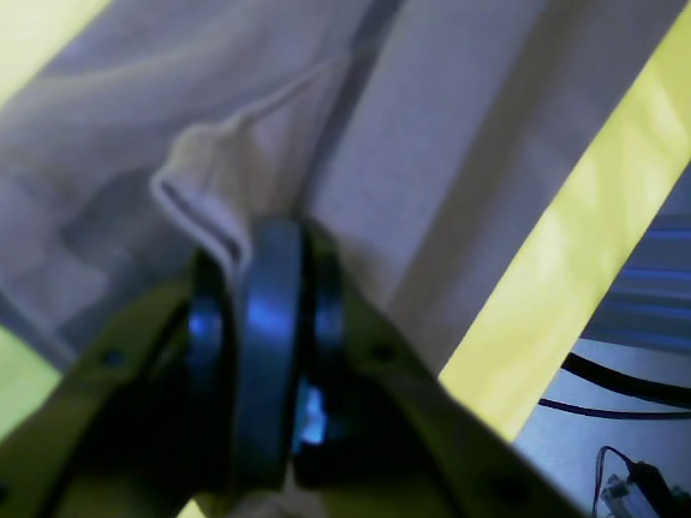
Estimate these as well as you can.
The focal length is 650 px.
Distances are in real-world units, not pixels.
[request] How distant is the spot at (105, 403) from the spot at (16, 390)? A rough figure will do.
[reply] 78 mm
[request] From this vantage point, how far off is the spot at (225, 58)? A rough figure will do.
[reply] 159 mm
[request] Tell me if the spot at (344, 93) is farther away than the spot at (72, 155). (yes/no)
[reply] yes
[request] Depth of the spot at (16, 390) from the viewer? A rough figure will do.
[reply] 139 mm
[request] If I'm looking through this camera, how far away is the spot at (581, 281)? A rough figure will do.
[reply] 265 mm
